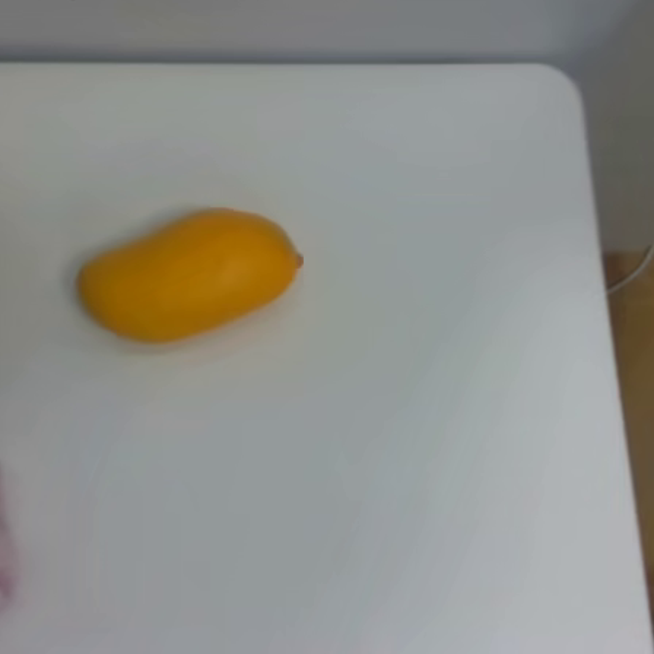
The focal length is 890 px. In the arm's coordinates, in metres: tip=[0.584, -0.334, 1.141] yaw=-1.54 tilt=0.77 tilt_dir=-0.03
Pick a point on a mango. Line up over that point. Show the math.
Mango: pixel (187, 270)
Spot straight below the gripper: (245, 623)
Gap right in the picture ≈ -0.036 m
Gap up in the picture ≈ 0.176 m
Picture right, in the arm's axes = (cos(yaw), sin(yaw)) = (cos(-1.54), sin(-1.54)) = (0.031, -1.000)
Picture up, in the arm's axes = (-sin(yaw), cos(yaw)) = (1.000, 0.031)
Move = gap right × picture right + gap up × picture up = -0.036 × (0.031, -1.000) + 0.176 × (1.000, 0.031) = (0.175, 0.041) m
Goal = tip + move = (0.584, -0.334) + (0.175, 0.041) = (0.759, -0.293) m
Distance to move = √(0.175² + 0.041²) = 0.180 m
Already lined up (within 0.02 m)? 0.180 ≥ 0.02, so no
